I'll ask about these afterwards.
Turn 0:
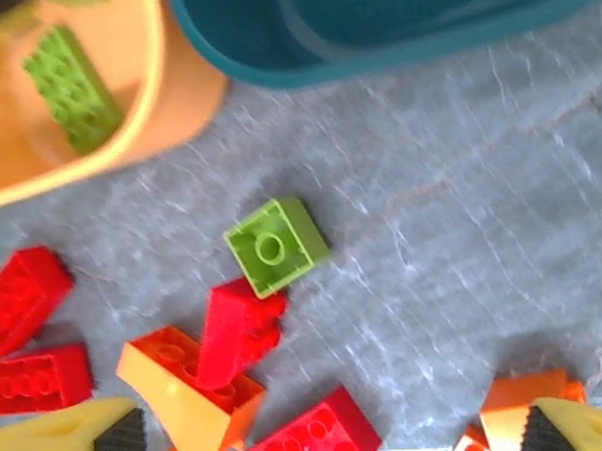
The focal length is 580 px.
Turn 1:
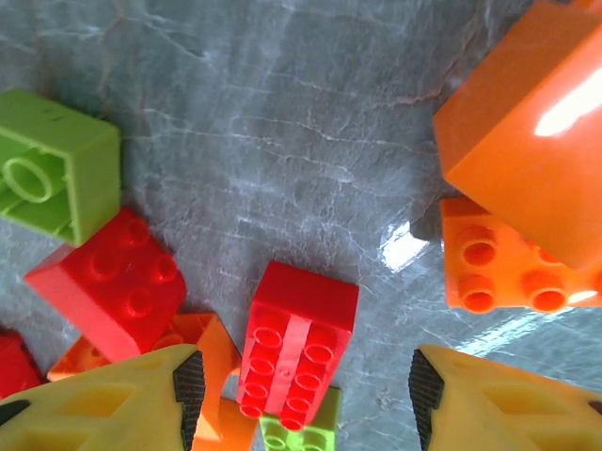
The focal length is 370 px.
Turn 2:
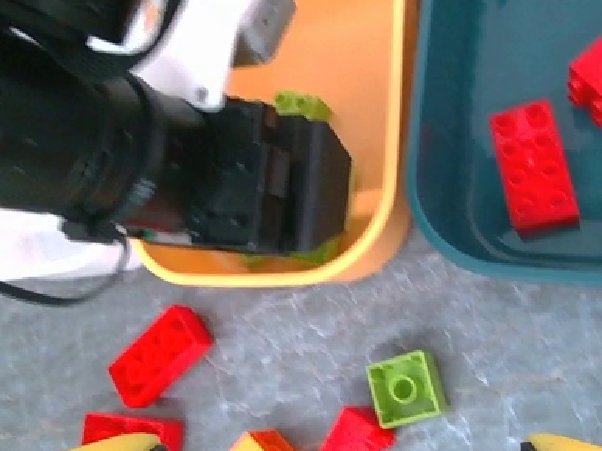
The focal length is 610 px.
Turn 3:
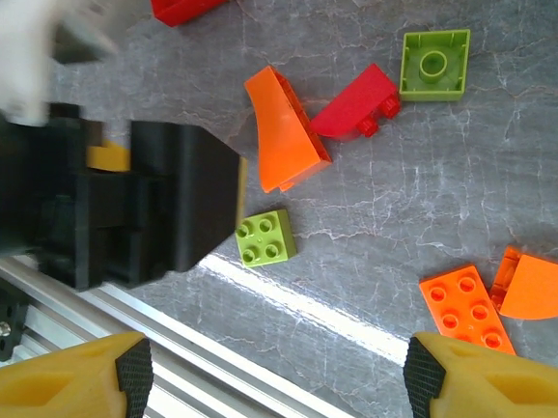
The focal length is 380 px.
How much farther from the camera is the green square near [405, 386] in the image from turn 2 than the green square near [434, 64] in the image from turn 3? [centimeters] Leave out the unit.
10.9
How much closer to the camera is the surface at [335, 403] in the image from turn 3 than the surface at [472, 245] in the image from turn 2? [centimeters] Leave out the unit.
6.5
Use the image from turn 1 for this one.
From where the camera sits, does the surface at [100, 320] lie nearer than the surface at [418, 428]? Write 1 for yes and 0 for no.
0
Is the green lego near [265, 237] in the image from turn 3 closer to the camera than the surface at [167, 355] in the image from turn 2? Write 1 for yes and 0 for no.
1
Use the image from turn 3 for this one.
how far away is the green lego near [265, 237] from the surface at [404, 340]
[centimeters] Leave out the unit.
10.5
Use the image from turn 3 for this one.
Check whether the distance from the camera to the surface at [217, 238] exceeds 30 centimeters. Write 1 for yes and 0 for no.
0
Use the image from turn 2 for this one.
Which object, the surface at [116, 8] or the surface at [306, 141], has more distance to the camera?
surface at [306, 141]
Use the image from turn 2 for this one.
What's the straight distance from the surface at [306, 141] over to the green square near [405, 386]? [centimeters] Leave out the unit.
13.6
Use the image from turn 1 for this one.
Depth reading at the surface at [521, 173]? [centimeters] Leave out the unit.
5.7
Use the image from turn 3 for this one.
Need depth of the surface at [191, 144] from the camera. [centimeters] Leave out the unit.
14.4
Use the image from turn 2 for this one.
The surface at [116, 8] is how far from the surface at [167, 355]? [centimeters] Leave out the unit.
24.9
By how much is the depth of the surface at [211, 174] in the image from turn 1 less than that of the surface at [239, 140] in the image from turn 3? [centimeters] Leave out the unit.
14.9
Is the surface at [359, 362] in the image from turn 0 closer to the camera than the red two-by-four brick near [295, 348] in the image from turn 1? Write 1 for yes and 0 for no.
0
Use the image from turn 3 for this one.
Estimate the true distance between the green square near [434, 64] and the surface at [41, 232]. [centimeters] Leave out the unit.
19.8
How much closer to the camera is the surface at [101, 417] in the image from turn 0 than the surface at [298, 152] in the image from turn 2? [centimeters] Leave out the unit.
18.2
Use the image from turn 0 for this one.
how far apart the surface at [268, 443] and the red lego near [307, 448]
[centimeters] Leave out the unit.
1.9
